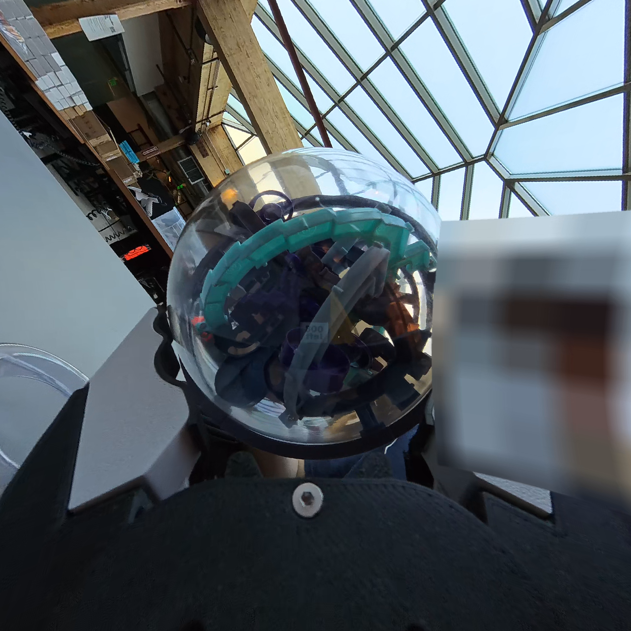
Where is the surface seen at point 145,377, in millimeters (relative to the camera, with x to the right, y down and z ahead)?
(-52, 19, 82)

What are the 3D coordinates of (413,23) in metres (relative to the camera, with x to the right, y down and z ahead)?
(1.340, -4.001, 3.627)

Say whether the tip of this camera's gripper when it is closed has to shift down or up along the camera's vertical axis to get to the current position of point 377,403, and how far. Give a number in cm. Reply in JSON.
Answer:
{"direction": "down", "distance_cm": 5.1}

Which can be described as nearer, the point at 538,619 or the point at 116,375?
the point at 538,619

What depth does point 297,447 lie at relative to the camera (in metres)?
0.114

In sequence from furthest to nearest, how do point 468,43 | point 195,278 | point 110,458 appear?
point 468,43
point 195,278
point 110,458

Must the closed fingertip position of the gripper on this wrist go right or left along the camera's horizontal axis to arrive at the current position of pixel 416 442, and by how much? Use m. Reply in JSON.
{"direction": "right", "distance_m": 0.029}

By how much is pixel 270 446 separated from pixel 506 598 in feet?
0.302

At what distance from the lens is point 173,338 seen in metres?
0.115

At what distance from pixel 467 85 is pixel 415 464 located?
575.0cm

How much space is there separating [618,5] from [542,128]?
1320 mm

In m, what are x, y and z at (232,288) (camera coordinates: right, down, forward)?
(-0.032, -0.010, 0.102)

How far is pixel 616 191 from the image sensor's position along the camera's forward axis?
3.151 meters

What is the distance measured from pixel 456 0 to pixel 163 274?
474.3cm

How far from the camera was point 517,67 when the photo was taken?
137.59 inches

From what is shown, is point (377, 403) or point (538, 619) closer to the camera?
point (538, 619)

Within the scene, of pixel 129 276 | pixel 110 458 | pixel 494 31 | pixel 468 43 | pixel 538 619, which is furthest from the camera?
pixel 468 43

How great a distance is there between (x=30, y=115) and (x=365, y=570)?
420.9 centimetres

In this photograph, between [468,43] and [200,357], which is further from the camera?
[468,43]

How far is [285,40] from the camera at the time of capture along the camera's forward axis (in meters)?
3.963

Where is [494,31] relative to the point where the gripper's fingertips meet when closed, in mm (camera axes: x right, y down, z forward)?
(2228, -3527, 3143)

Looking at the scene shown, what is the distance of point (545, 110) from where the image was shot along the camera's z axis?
11.459 ft

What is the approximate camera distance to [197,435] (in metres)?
0.072

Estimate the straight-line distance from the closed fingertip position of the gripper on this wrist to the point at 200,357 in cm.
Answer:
7.1

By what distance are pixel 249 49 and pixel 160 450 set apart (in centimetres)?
539.4

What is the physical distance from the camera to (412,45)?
3897mm

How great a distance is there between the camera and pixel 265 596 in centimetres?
4.0
